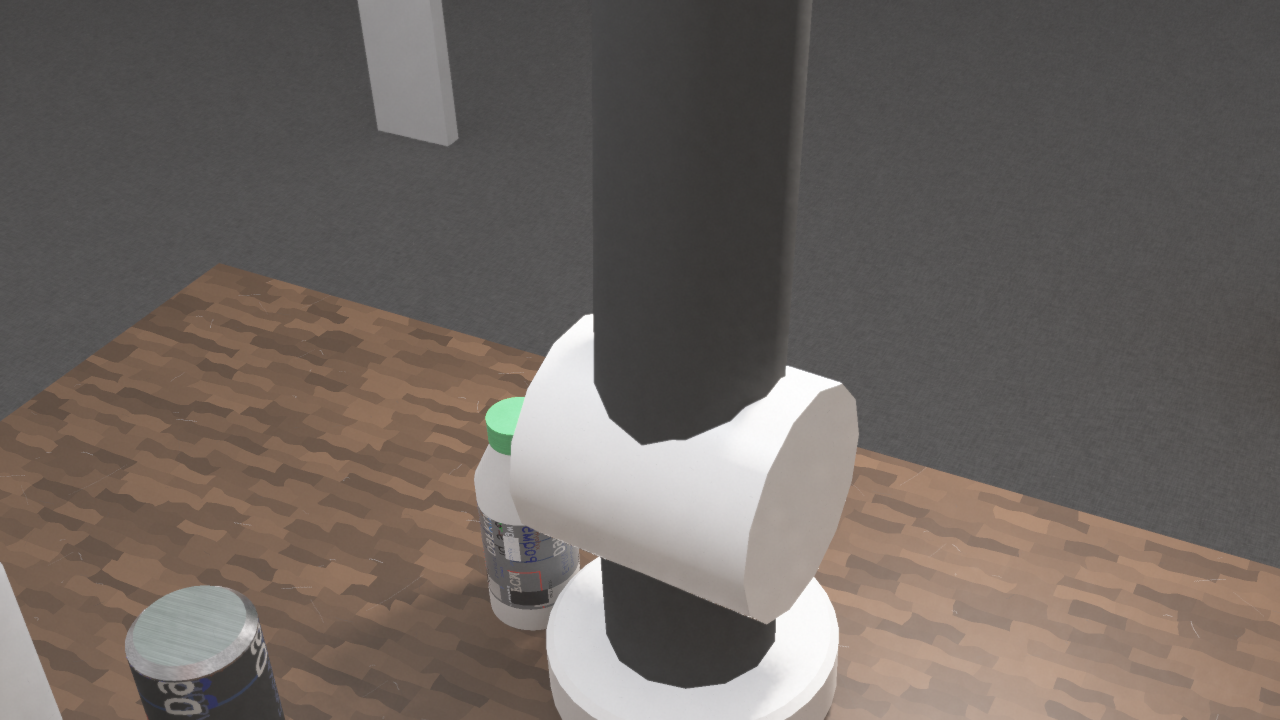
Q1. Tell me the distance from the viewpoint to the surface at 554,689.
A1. 28.9 in.

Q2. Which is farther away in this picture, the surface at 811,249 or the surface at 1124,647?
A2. The surface at 811,249.

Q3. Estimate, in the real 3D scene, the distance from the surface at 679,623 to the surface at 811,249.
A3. 78.3 in.

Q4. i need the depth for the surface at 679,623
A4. 26.9 in.

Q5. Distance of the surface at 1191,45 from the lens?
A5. 127.2 in.

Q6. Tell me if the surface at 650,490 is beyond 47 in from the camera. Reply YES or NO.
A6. NO.

